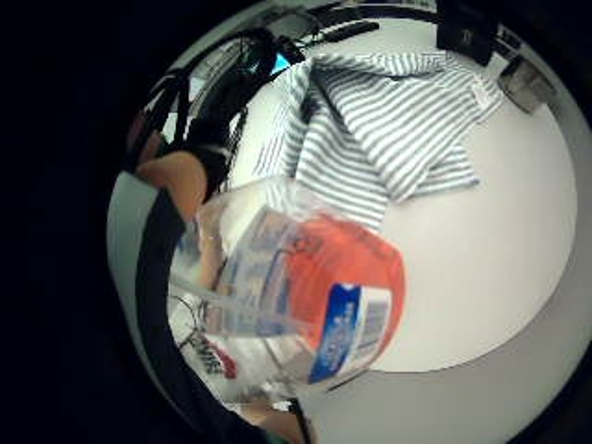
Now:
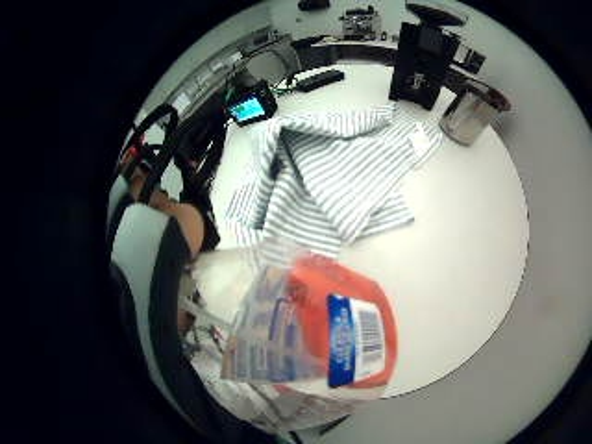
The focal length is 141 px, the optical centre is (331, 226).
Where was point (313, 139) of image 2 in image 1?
[355, 77]
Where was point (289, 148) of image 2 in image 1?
[324, 87]
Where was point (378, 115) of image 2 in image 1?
[430, 59]
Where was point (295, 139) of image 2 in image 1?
[331, 77]
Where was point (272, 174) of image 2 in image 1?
[304, 117]
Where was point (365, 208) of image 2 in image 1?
[423, 158]
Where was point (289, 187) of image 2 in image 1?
[326, 130]
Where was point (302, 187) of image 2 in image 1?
[341, 130]
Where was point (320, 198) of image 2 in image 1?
[367, 142]
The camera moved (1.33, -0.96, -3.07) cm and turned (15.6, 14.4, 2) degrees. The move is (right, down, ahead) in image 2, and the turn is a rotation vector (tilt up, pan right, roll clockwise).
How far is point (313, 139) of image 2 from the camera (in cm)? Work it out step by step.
In image 1: (355, 77)
Lens distortion: too large to triangulate
Depth ≈ 19.5 cm
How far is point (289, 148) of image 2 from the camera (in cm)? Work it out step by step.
In image 1: (324, 87)
Lens distortion: too large to triangulate
Depth ≈ 19.6 cm
